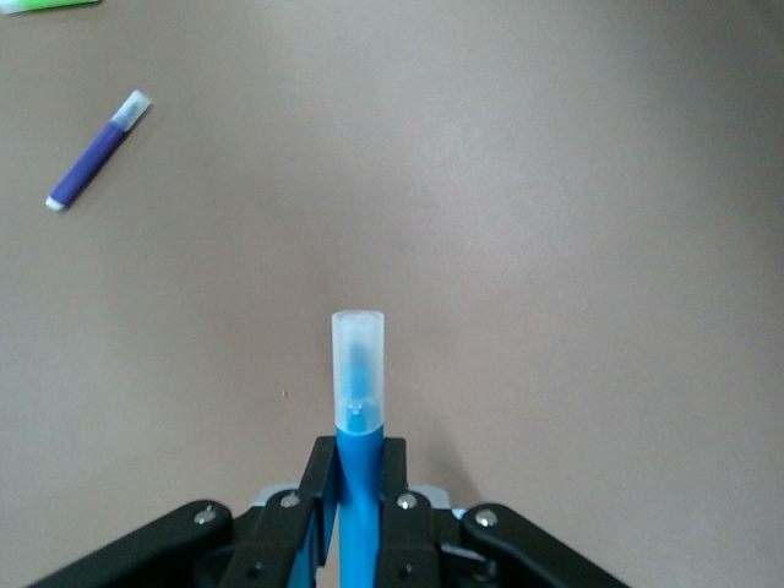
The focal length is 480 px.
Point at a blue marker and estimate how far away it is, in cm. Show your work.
Position in the image: (113, 134)
Edge pixels: (52, 209), (144, 95)
Size in pixels = √((144 - 52)² + (209 - 95)²) = 146 px
True size ≈ 13.4 cm
Depth = focal length × true size / size in pixels = 480 × 13.4 / 146 = 44.1 cm
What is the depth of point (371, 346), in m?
0.144
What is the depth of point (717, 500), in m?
0.264
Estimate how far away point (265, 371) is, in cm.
35.3
